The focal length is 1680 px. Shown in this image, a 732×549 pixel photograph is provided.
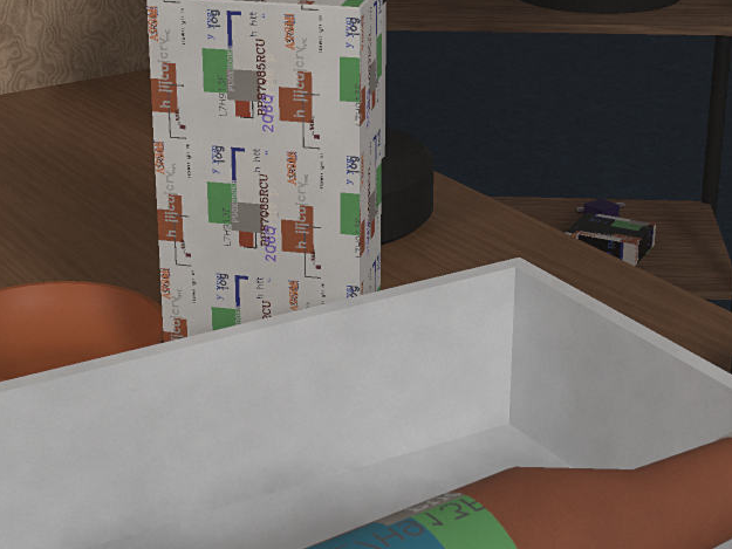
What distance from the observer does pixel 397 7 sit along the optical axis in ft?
6.15

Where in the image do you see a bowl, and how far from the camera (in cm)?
(39,330), 78.4 cm

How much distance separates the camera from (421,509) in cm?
46.9

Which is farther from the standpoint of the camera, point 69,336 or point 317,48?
point 69,336

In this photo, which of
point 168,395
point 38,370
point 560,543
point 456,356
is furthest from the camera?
point 38,370

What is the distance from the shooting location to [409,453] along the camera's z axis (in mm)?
689

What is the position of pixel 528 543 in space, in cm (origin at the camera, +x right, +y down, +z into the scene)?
(4.4, 7.4, 45.9)

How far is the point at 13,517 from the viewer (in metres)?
0.60

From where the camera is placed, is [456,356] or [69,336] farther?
[69,336]

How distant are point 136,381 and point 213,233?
0.11 metres

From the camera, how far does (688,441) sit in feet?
2.01

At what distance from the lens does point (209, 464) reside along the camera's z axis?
638 mm

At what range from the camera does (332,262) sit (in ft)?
2.26

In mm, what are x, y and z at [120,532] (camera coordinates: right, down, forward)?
(-92, 97, 627)

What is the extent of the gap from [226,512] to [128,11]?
63.0 centimetres

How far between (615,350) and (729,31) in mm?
1232

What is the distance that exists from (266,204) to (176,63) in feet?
0.22

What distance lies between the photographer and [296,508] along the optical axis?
0.65 m
